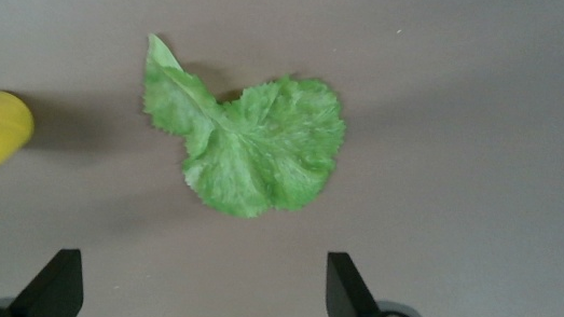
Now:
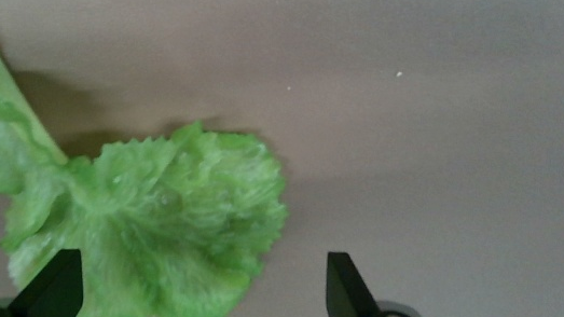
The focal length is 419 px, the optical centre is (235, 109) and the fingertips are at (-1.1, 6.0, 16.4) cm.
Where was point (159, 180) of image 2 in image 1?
[267, 114]
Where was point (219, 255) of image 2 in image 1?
[307, 158]
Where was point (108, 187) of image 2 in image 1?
[245, 114]
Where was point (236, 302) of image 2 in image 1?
[321, 187]
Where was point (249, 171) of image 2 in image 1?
[319, 100]
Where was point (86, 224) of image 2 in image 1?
[229, 146]
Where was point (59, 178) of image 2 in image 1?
[213, 119]
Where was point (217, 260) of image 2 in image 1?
[306, 161]
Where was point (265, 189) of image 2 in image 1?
[329, 110]
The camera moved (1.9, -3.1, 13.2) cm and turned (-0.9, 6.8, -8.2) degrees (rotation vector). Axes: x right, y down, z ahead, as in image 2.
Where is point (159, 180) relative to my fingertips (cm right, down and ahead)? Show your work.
Match in image 1: (267, 114)
Lens distortion: small
Without the rotation = (267, 114) rotated by (0.9, -6.8, 8.2) degrees = (217, 108)
Shift in y = 108 − 180 = -72 px
Pixels from centre = 108 − 109 = -1 px
Depth = (focal length × move down − pixels from centre × move ahead) ÷ shift = (419 × (-3.1) − (-1) × 13.2) ÷ (-72) = (-1298.9 − (-13.2)) ÷ (-72) = -1285.7 ÷ (-72) = 17.9 cm
Right of the camera = (x − centre x) × depth ÷ focal length = (159 − 235) × 17.9 ÷ 419 = -3.2 cm
Down from the camera = (y − centre y) × depth ÷ focal length = (180 − 109) × 17.9 ÷ 419 = 3.0 cm
From the fingertips = (right, down, depth) − fingertips = (-3.2, 3.0, 17.9) − (-1.1, 6.0, 16.4) = (-2.1, -3.0, 1.5) cm
If I closed now, would that point be between the fingertips? no
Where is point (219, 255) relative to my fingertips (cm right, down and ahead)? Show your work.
Match in image 1: (307, 158)
Lens distortion: small
Without the rotation = (307, 158) rotated by (0.9, -6.8, 8.2) degrees = (250, 157)
Shift in y = 157 − 255 = -98 px
Pixels from centre = 157 − 109 = 48 px
Depth = (focal length × move down − pixels from centre × move ahead) ÷ shift = (419 × (-3.1) − 48 × 13.2) ÷ (-98) = (-1298.9 − 633.6) ÷ (-98) = -1932.5 ÷ (-98) = 19.7 cm
Right of the camera = (x − centre x) × depth ÷ focal length = (219 − 235) × 19.7 ÷ 419 = -0.8 cm
Down from the camera = (y − centre y) × depth ÷ focal length = (255 − 109) × 19.7 ÷ 419 = 6.9 cm
From the fingertips = (right, down, depth) − fingertips = (-0.8, 6.9, 19.7) − (-1.1, 6.0, 16.4) = (0.3, 0.9, 3.3) cm
If I closed now, would that point be between the fingertips? no
